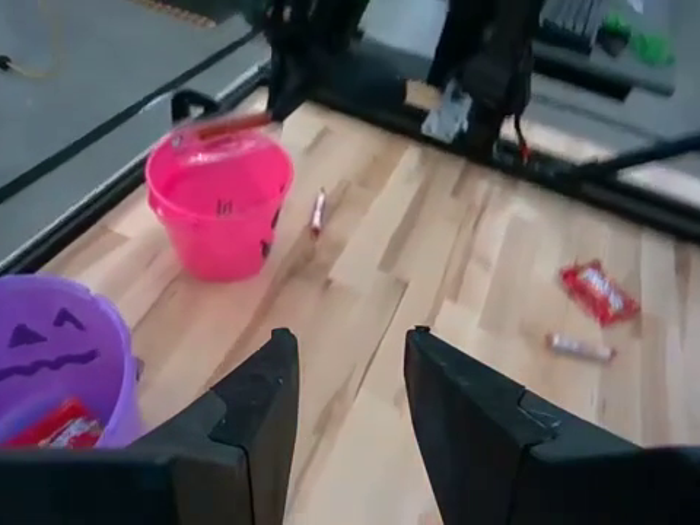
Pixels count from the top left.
How far is point (18, 384) located from point (53, 363)? Use cm. -> approx 3.1 cm
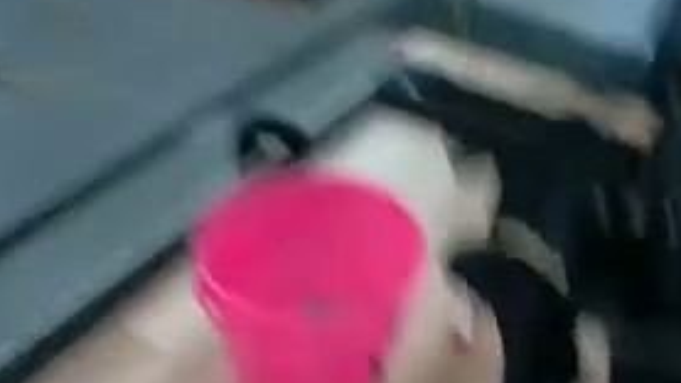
How far is point (256, 18) located from point (598, 271)? Use cm. -> approx 288.5 cm
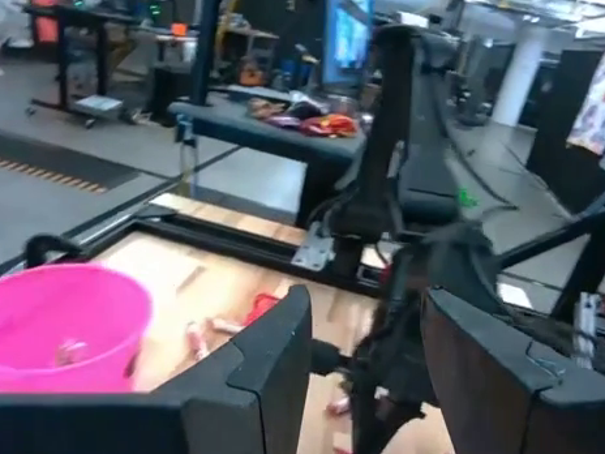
How far is point (9, 282) located from point (359, 195)? Use cm. -> approx 42.7 cm
